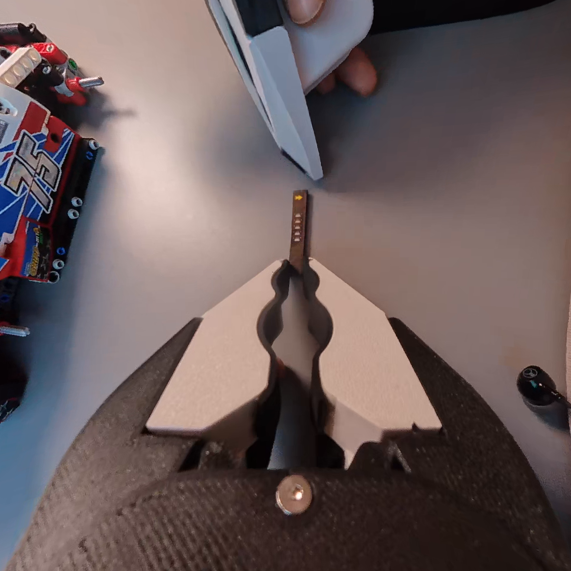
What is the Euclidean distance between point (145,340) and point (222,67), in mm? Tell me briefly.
The Euclidean distance from point (145,340) to point (222,67) measures 176 mm.

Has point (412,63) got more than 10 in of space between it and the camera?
no

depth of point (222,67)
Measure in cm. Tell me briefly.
Point (222,67) appears at a camera distance of 19.7 cm.

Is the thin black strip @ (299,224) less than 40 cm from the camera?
yes

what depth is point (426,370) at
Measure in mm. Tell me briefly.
Point (426,370) has a depth from the camera of 76 mm.

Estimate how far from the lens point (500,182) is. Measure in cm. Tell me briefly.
From the viewpoint of this photo, point (500,182) is 14.4 cm away.

